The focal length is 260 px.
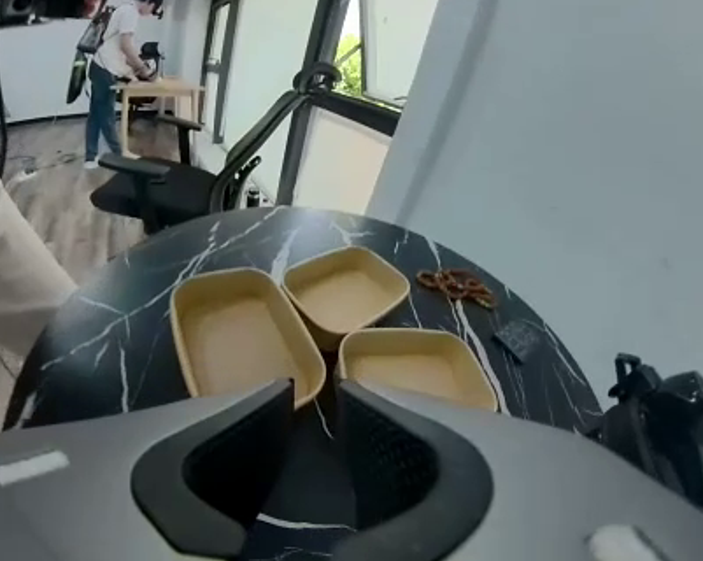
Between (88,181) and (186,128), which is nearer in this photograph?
(186,128)

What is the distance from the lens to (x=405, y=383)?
293mm

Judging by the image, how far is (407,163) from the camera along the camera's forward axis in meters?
0.635

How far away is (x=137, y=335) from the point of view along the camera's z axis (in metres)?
0.228

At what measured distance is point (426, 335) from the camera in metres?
0.322

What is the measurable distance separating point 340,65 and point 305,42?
10.88 inches

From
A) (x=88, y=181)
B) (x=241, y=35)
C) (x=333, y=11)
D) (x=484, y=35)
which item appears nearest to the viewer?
(x=484, y=35)

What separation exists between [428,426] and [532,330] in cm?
50.6

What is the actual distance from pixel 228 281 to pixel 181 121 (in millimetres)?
1265

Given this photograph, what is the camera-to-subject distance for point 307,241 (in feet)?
1.538

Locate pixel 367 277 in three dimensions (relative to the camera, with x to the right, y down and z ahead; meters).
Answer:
(0.025, -0.004, 0.420)

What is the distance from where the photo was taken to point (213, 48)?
2223 millimetres

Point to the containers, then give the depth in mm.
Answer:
(244, 337), 275 mm

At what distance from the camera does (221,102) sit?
7.602ft

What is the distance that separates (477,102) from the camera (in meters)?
0.497

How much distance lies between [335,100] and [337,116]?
3.68 inches

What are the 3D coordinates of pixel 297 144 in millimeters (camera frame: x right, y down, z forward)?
(-319, -829, 1456)

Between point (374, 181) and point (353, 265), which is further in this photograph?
point (374, 181)
